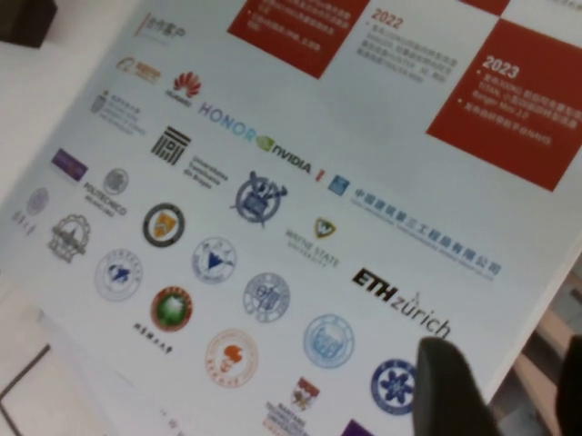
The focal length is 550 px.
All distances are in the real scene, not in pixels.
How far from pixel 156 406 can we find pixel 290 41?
151 mm

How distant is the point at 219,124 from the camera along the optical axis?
0.221 m

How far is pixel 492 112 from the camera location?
0.195m

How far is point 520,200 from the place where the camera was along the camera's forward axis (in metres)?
0.186

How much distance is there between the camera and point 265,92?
0.720 ft

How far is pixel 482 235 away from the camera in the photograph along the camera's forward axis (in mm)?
186

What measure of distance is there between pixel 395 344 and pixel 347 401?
0.082 ft

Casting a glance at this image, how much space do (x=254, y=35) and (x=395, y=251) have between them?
10.7cm

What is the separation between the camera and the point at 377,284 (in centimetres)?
19.1

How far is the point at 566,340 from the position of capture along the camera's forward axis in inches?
6.87

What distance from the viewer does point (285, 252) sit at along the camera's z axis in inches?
7.95

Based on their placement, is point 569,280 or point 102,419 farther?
point 102,419

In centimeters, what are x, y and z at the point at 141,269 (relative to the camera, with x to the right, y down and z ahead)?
(-5.8, 1.5, 21.6)

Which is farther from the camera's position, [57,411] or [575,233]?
[57,411]

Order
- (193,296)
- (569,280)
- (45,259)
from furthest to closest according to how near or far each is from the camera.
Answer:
1. (45,259)
2. (193,296)
3. (569,280)

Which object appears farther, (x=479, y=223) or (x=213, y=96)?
(x=213, y=96)

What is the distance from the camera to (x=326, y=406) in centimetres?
18.7

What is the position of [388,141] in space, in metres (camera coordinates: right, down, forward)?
(0.036, -0.032, 0.202)

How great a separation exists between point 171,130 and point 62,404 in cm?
12.3

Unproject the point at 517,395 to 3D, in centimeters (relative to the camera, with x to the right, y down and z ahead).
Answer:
(7.2, 5.2, 17.5)

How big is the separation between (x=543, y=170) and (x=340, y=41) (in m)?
0.090

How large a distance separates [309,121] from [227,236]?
0.178ft

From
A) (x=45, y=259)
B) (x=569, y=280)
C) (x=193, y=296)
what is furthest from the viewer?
(x=45, y=259)
